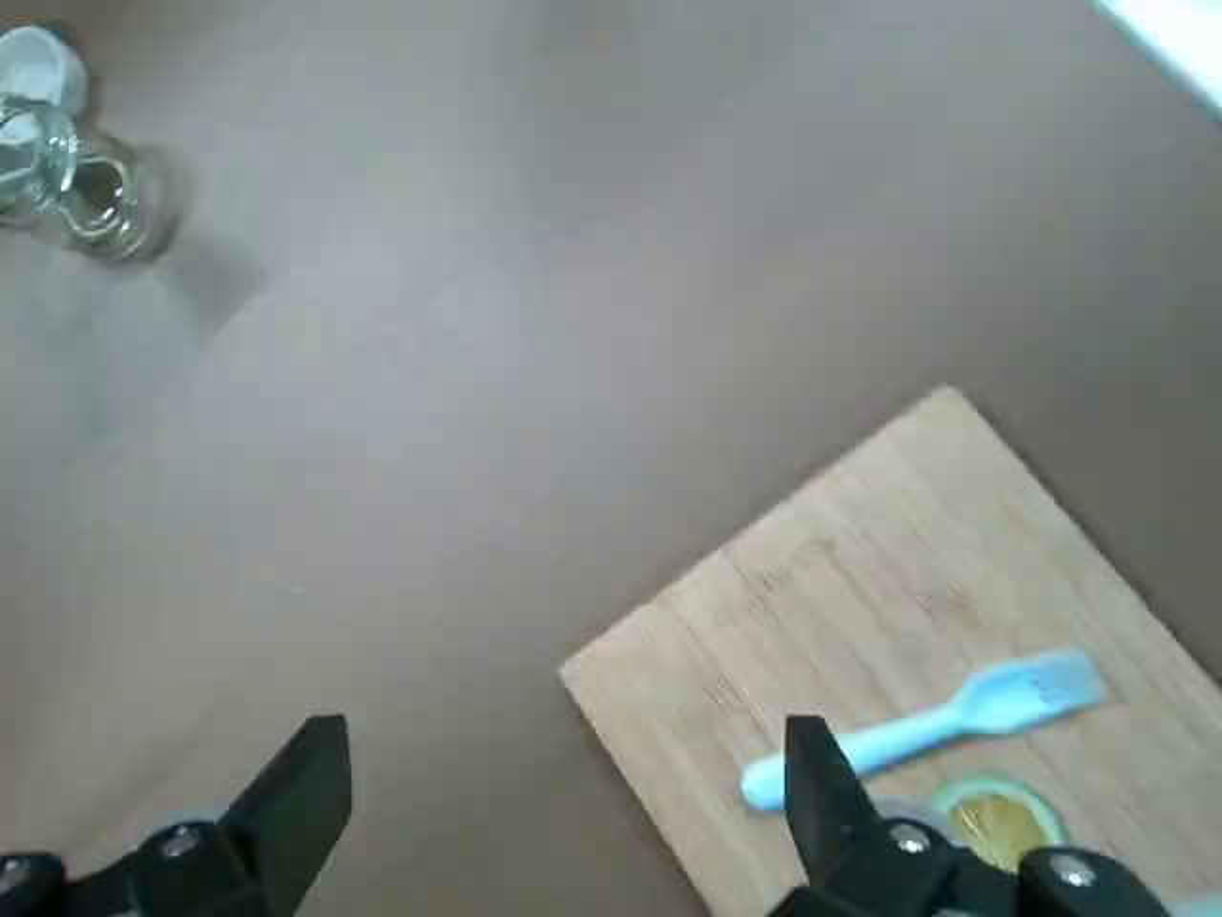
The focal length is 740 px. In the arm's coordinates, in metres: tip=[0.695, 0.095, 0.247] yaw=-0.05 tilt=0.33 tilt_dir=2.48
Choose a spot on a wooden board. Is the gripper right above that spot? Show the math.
Wooden board: at (869, 612)
Spot straight below the gripper: (717, 601)
Error right in the picture ~ 0.071 m
Error up in the picture ~ -0.003 m
Picture right, in the arm's axes = (cos(yaw), sin(yaw)) = (cos(-0.05), sin(-0.05)) = (0.999, -0.050)
Picture up, in the arm's axes = (-sin(yaw), cos(yaw)) = (0.050, 0.999)
Move = error right * picture right + error up * picture up = 0.071 * (0.999, -0.050) + (-0.003) * (0.050, 0.999) = (0.071, -0.007) m
Goal = tip + move = (0.695, 0.095) + (0.071, -0.007) = (0.766, 0.088) m
Length of the move = sqrt(0.071**2 + (-0.007)**2) = 0.071 m
Lined up (within 0.02 m)? 0.071 >= 0.02, so no
